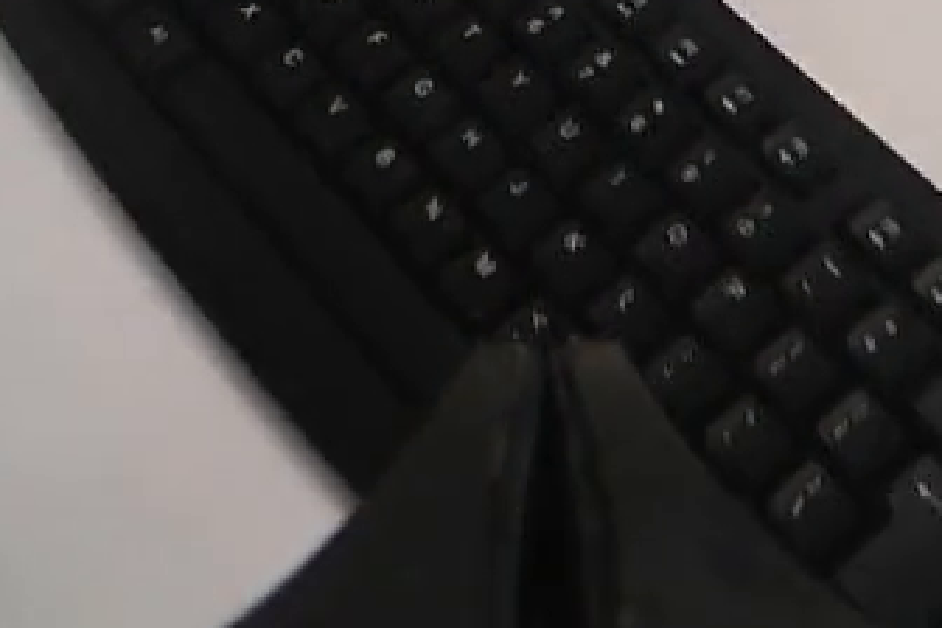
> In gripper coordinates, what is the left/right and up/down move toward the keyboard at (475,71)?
You'd move 1.1cm left and 3.3cm down.
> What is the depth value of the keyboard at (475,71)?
I'd say 34.4cm.
